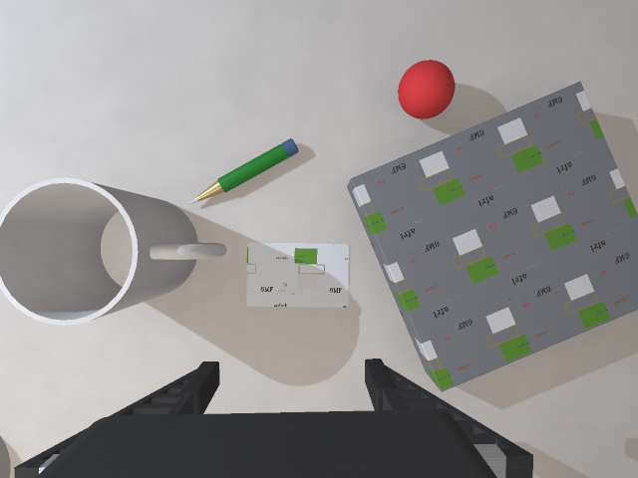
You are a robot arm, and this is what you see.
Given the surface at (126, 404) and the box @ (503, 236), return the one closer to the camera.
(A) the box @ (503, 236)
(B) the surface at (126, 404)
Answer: A
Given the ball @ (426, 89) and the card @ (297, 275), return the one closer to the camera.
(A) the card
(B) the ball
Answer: B
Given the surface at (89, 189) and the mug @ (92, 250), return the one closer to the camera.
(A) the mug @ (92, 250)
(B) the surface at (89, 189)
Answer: B
